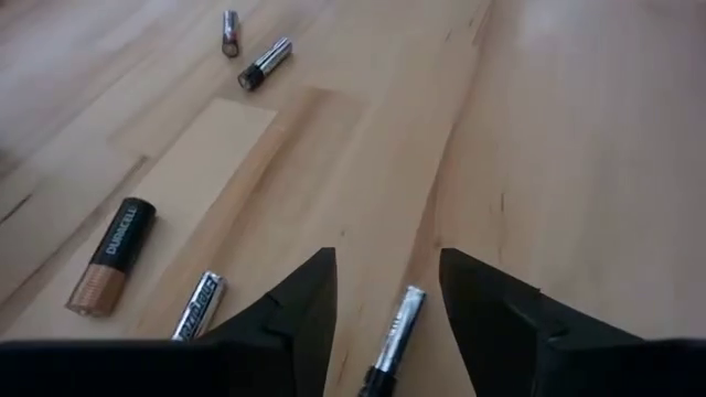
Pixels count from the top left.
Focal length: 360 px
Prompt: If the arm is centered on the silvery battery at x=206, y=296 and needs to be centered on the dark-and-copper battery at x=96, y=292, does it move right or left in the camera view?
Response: Left

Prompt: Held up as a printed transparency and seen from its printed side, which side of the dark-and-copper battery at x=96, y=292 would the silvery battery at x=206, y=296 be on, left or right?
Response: Right

